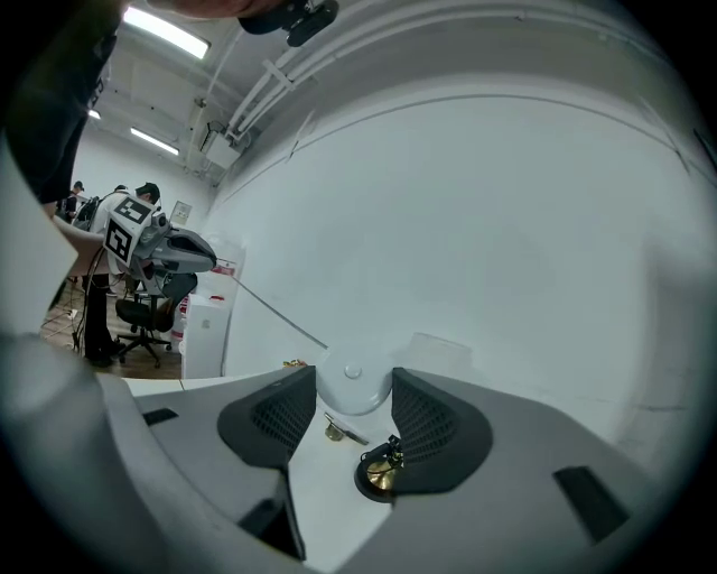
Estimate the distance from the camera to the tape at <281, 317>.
~74.8 cm
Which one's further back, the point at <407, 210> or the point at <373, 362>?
The point at <407, 210>
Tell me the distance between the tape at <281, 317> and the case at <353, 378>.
~74.3 cm
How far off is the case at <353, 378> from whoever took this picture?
~10.0 cm
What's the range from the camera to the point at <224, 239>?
~108.8 cm
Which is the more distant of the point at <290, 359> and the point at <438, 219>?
The point at <290, 359>
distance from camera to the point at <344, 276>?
~59.9 cm
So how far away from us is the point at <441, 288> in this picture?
~41.7 cm
